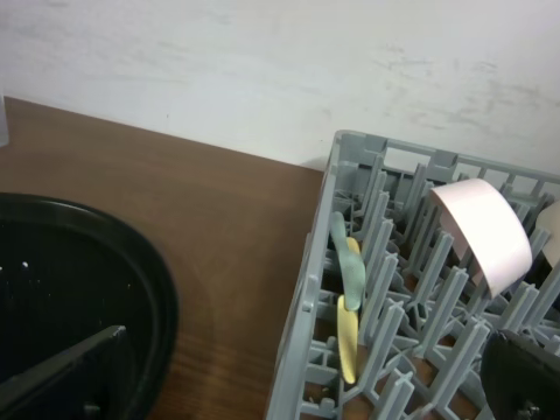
I need to move sideways to line up with the shallow black tray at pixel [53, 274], and the move is 22.5 centimetres left.
Along the gripper's pointing direction, the shallow black tray lies ahead of the fingertips by 20.2 centimetres.
